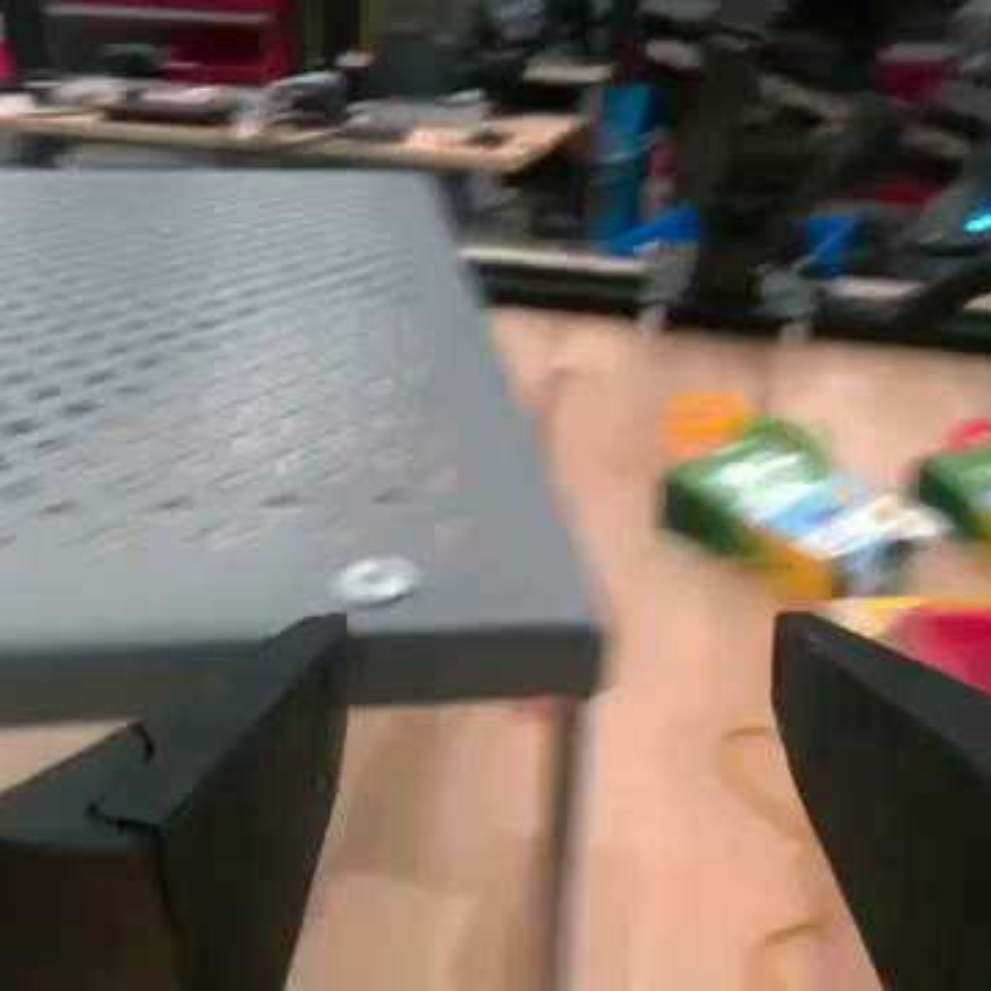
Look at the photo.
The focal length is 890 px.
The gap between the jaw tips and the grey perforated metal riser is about 4 inches.
